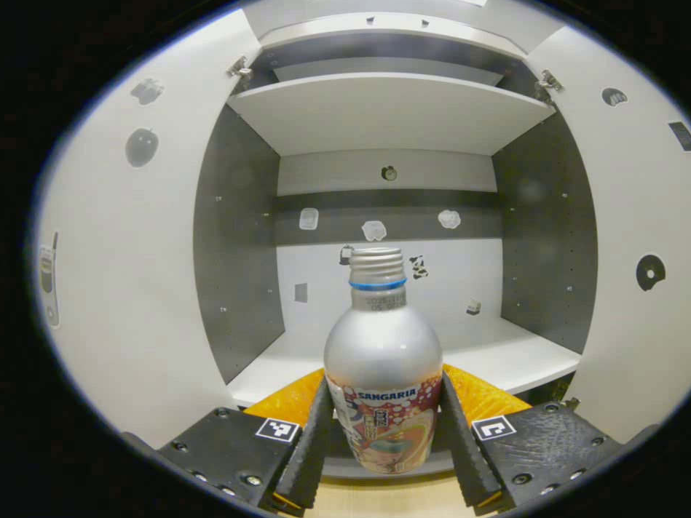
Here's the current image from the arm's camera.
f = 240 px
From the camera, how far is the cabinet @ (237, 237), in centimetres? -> 31.7 cm
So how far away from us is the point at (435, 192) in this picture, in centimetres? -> 43.7 cm
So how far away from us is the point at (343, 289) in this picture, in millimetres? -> 462 mm
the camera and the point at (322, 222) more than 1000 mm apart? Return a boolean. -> False
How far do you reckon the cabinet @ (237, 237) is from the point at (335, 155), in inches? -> 11.3 in
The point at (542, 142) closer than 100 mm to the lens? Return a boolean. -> False
